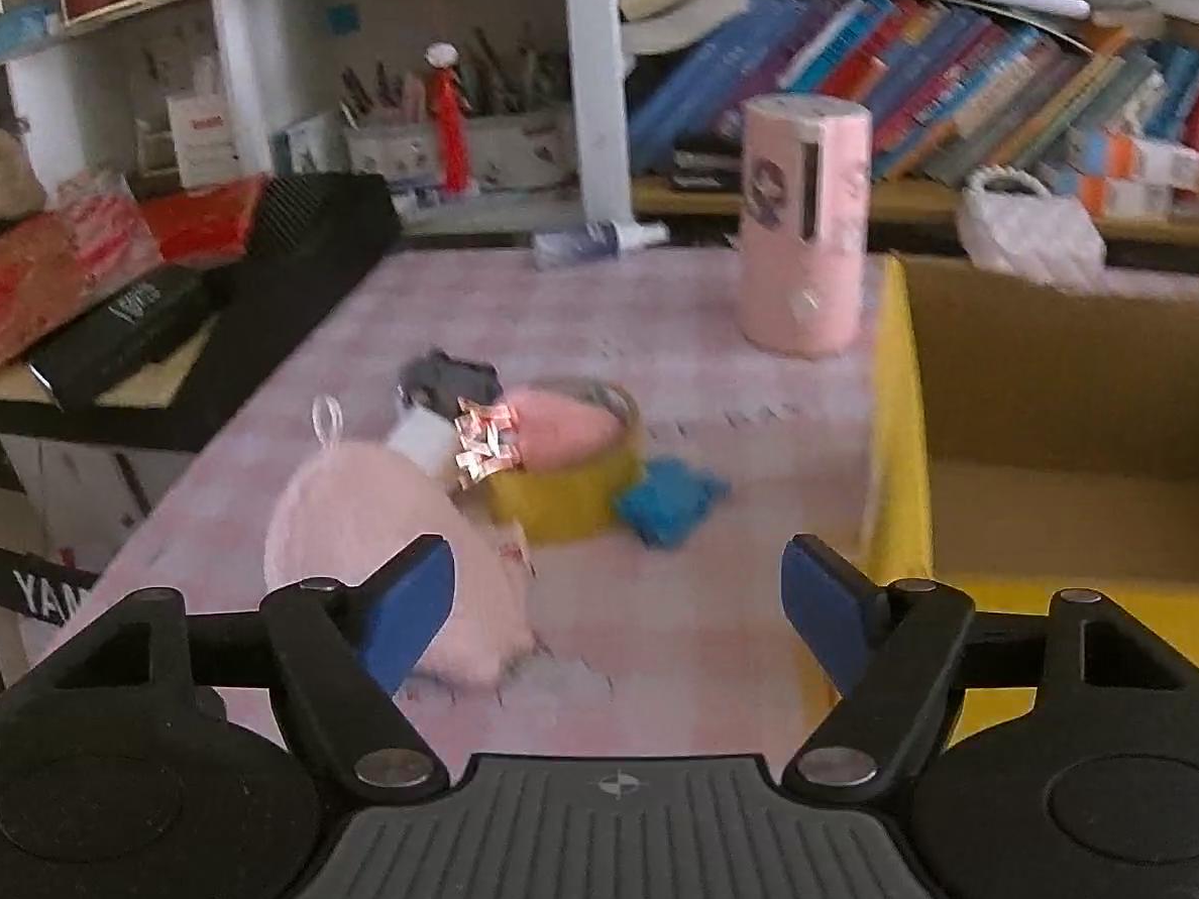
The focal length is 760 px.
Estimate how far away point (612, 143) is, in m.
0.641
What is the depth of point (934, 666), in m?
0.070
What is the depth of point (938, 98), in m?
0.653
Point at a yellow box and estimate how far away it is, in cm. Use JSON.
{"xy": [1176, 457], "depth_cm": 34.7}
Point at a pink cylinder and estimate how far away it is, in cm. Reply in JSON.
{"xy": [805, 147], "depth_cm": 42.6}
